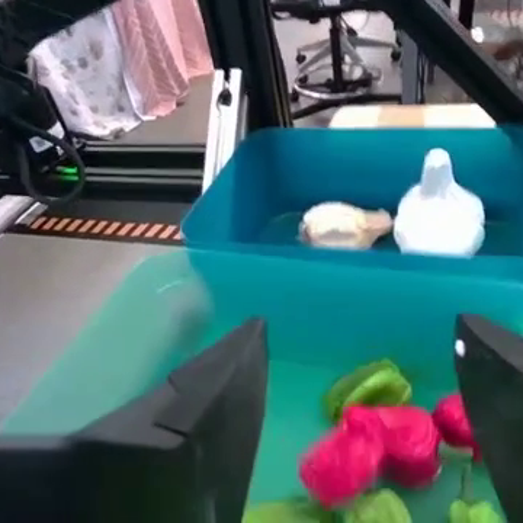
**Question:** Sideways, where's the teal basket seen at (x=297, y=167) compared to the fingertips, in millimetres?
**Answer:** 19 mm to the left

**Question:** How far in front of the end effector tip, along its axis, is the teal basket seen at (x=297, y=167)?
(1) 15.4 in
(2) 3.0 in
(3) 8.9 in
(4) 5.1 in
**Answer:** 3

